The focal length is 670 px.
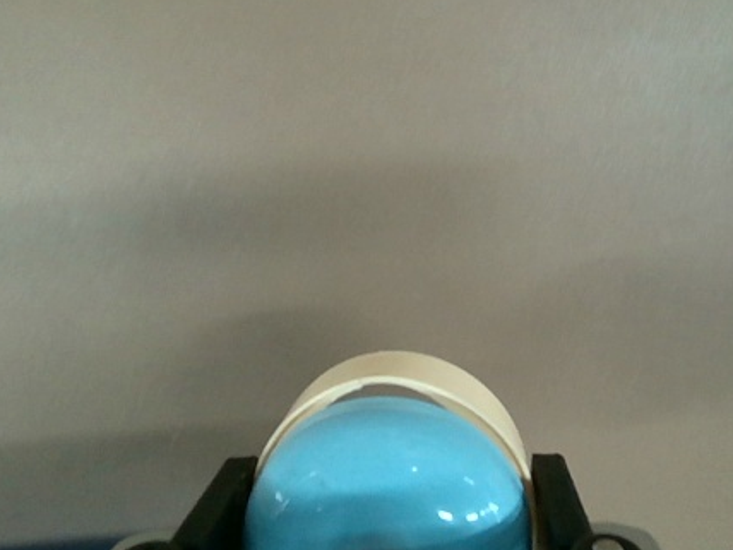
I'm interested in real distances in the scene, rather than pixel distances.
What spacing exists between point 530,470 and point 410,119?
0.475 feet

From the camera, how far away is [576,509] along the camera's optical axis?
12.7 cm

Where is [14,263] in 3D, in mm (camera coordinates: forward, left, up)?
(280, 140, 5)

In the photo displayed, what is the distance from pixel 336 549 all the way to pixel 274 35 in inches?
7.54

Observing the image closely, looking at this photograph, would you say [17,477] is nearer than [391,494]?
No

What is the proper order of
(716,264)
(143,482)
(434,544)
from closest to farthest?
(434,544)
(716,264)
(143,482)

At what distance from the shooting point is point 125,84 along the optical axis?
26.1cm

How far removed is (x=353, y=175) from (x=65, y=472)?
0.17m

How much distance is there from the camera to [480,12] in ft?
0.78

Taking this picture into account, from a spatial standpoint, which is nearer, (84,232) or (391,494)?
(391,494)

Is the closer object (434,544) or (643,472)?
(434,544)

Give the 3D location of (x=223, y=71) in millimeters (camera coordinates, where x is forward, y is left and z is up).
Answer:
(254, 54, 77)

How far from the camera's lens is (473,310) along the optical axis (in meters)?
0.26

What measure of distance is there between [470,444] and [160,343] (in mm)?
183

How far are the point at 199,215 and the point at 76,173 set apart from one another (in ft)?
0.17

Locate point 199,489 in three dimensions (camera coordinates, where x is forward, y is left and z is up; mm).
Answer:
(287, 68, -88)

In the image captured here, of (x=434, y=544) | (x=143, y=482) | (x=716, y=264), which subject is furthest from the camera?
(x=143, y=482)

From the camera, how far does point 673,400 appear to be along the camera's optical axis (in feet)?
0.83

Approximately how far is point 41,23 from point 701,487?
0.32 meters

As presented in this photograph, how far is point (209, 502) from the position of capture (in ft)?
0.46

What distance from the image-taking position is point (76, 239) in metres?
0.28

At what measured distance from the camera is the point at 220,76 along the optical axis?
0.26m

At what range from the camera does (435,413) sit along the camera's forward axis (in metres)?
0.13
